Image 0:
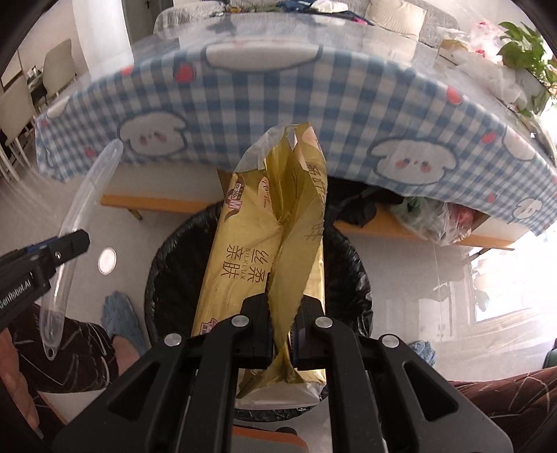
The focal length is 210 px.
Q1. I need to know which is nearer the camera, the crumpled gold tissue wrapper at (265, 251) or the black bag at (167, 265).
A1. the crumpled gold tissue wrapper

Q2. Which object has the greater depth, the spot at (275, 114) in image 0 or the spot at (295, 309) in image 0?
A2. the spot at (275, 114) in image 0

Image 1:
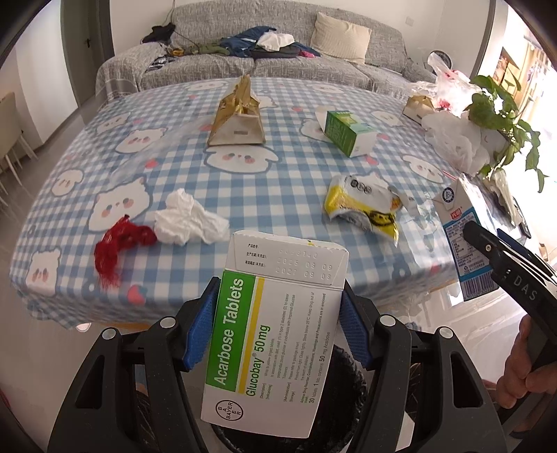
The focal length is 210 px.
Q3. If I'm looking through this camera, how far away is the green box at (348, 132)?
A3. around 28.3 cm

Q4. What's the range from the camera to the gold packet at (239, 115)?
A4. around 25.1 cm

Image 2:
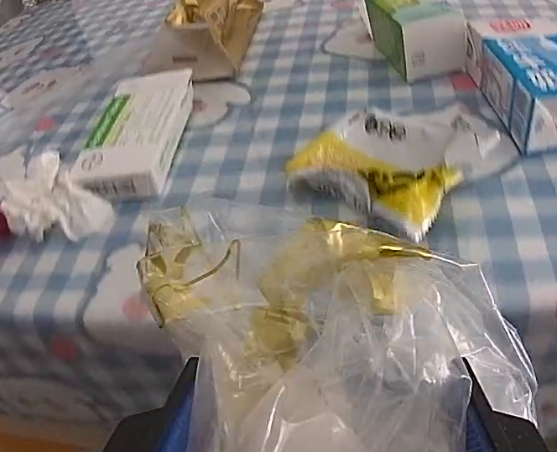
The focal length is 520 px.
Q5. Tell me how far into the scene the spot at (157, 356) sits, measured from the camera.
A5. around 26.0 cm

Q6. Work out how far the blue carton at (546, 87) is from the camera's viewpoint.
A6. around 24.9 cm

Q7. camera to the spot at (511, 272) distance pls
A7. around 22.0 cm

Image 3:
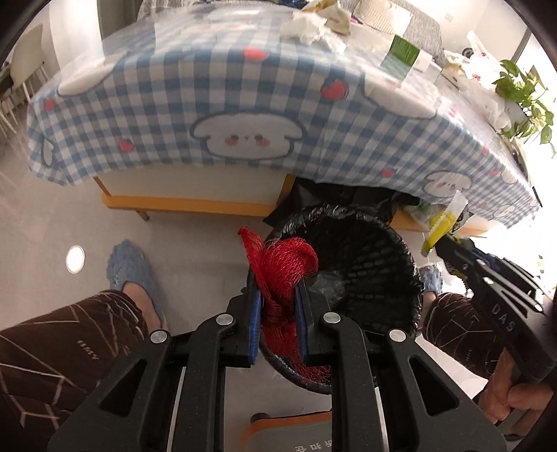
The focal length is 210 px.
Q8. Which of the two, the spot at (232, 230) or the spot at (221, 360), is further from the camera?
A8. the spot at (232, 230)

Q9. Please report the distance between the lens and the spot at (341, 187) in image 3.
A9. around 42.0 cm

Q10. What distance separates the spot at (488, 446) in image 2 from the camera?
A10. around 8.3 cm

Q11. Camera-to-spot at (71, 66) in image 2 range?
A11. around 50.0 cm

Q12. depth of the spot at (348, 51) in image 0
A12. around 13.3 cm

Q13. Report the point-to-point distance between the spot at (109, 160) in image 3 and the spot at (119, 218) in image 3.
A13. around 37.4 cm

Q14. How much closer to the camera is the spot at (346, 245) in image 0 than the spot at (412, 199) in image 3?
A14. 15.9 cm

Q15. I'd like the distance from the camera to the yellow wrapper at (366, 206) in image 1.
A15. around 24.1 cm

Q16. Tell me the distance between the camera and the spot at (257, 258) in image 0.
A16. around 14.3 cm

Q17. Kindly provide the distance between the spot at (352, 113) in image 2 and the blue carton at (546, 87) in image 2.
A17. around 12.8 cm

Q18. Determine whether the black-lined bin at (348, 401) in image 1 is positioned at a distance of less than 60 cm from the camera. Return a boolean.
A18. true

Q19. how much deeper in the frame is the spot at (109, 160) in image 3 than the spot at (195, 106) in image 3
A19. around 4.4 cm

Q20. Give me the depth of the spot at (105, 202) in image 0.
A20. around 41.0 cm

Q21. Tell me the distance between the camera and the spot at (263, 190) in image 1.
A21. around 25.2 cm

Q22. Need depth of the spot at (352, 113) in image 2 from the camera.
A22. around 33.3 cm

